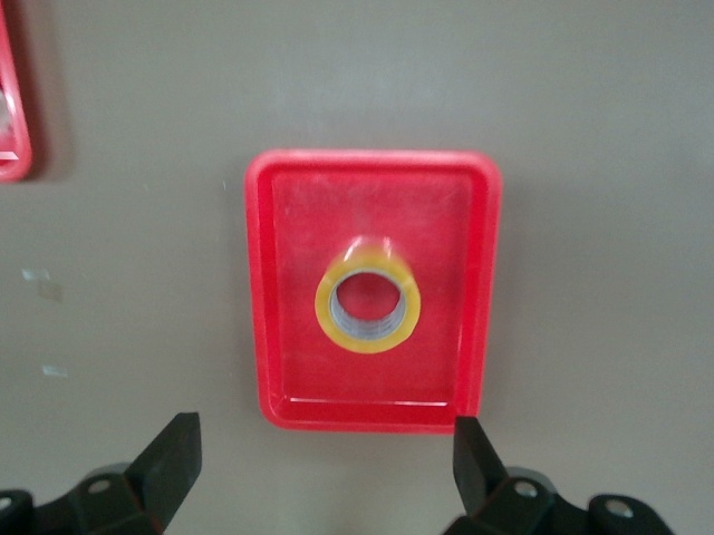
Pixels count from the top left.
With a close-up lens at one fixed working distance, which of the plain red tray near (314,201) or the tape would take more scanning to image completely?
the plain red tray

Is this statement true or false: the tape is larger than the plain red tray near (314,201) in real life?
false

